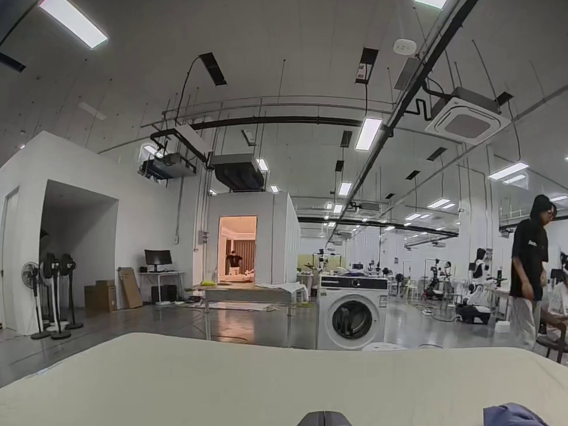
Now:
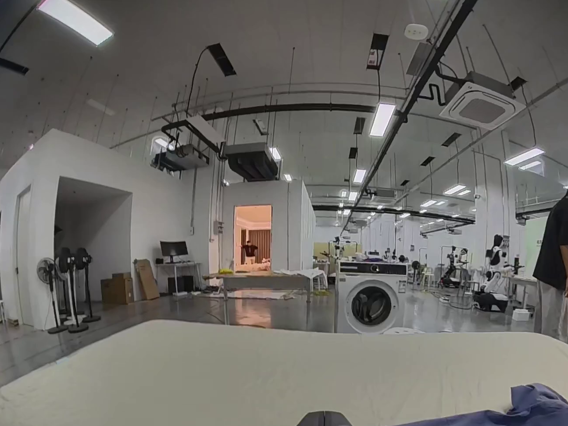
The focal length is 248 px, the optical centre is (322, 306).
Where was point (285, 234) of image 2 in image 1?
[269, 245]
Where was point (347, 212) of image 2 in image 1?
[332, 224]
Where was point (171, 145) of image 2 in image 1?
[159, 153]
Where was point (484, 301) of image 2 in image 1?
[467, 314]
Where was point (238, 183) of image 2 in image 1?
[224, 193]
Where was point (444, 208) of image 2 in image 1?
[428, 221]
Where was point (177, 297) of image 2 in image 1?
[160, 306]
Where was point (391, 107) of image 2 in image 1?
[377, 121]
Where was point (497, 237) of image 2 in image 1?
[480, 250]
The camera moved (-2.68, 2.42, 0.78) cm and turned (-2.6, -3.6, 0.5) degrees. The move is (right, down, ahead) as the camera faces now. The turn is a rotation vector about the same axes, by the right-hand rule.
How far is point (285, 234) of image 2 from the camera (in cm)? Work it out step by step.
Match in image 1: (269, 245)
Lens distortion: small
Corrected for the turn = (269, 245) rotated by (2.6, 3.6, -0.5) degrees = (284, 234)
Shift in x = 284 - 285 = -1 px, too small to triangulate
Depth ≈ 664.4 cm
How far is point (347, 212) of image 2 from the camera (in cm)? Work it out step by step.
Match in image 1: (332, 224)
Lens distortion: small
Corrected for the turn = (332, 224) rotated by (2.6, 3.6, -0.5) degrees = (347, 211)
Shift in y = 211 - 212 = -1 px, too small to triangulate
Depth ≈ 793.9 cm
